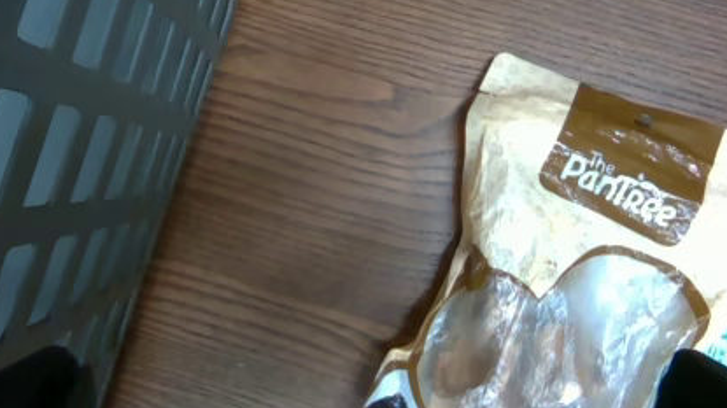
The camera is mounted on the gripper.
260 millimeters — is the point at [14, 274] closer than that to the camera?
A. No
B. Yes
Answer: B.
Quick one: the point at [298, 11] or the point at [130, 69], which is farther out from the camera?
A. the point at [130, 69]
B. the point at [298, 11]
Answer: B.
need distance the point at [363, 11] to the point at [298, 11]
A. 295 millimeters
B. 35 millimeters
C. 71 millimeters
D. 145 millimeters
Answer: B.
Work out how far the point at [363, 11] is from the camera's viewpoint.
A. 301 millimeters
B. 626 millimeters
C. 2710 millimeters
D. 1302 millimeters
Answer: A.
Is it the point at [547, 375] or the point at [102, 193] that's closer to the camera?
A. the point at [547, 375]
B. the point at [102, 193]
Answer: B.
